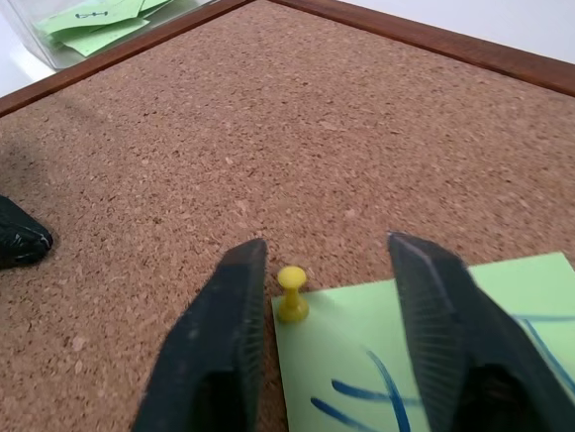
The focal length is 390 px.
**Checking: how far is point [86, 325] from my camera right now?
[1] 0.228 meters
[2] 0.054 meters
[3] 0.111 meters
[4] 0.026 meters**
3

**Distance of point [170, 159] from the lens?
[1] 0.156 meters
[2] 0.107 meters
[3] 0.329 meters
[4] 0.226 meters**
1

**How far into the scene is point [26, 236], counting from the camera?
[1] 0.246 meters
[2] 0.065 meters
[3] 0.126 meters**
3

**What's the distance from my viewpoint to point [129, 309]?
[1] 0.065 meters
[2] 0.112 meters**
2

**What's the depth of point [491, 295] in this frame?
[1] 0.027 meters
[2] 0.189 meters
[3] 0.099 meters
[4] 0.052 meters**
3

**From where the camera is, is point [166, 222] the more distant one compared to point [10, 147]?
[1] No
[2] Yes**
1

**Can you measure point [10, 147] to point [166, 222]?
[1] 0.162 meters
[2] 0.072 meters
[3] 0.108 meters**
3

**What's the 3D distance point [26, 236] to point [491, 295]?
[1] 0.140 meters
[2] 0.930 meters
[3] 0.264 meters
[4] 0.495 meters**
1

